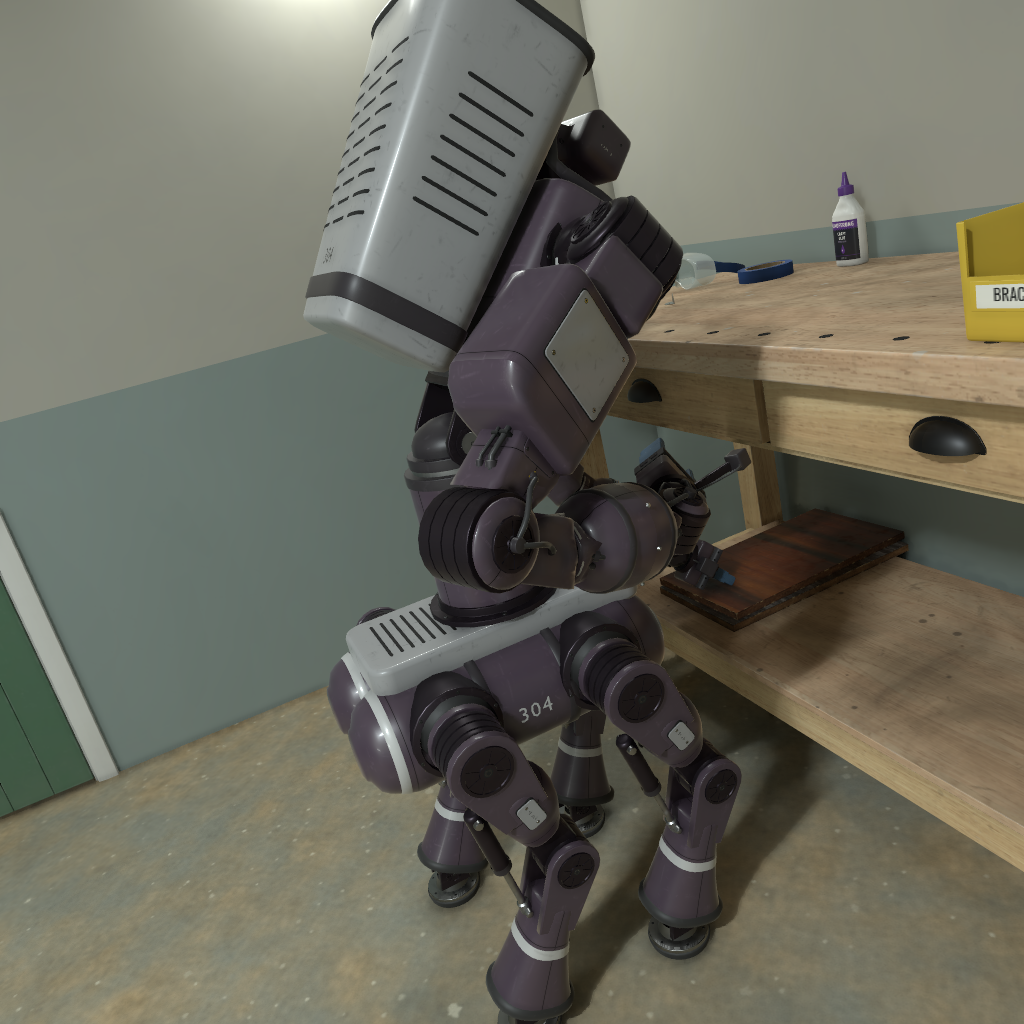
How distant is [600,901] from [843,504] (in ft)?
3.620

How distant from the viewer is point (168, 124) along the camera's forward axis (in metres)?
1.957

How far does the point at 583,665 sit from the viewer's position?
3.733 feet

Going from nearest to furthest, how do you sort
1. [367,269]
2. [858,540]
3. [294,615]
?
[367,269], [858,540], [294,615]

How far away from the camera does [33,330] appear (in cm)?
193.5

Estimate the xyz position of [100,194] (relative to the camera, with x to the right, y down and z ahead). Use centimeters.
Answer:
(-95.0, -73.3, 193.1)

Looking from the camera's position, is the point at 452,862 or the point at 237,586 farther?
the point at 237,586

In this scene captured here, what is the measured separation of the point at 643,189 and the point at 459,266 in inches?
59.52

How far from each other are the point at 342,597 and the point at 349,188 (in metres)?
1.507

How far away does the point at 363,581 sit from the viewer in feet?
7.834

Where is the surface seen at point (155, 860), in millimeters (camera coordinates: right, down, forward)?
(-780, 763, 1830)

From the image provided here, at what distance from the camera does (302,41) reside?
2.033m

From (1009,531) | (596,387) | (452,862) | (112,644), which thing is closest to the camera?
(596,387)

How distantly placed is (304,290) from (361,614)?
0.907 m

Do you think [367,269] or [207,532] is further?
[207,532]

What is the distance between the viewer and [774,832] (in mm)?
1495

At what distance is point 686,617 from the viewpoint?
1792 mm

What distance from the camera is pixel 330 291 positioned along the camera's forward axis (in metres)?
0.995

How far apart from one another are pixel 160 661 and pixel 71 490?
0.500m

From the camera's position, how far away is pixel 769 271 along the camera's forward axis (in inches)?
67.45

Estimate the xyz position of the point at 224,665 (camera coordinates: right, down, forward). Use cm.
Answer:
(-78.3, 41.8, 227.8)

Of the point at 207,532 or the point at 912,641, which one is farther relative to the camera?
the point at 207,532

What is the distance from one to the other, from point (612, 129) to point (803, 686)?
37.94 inches
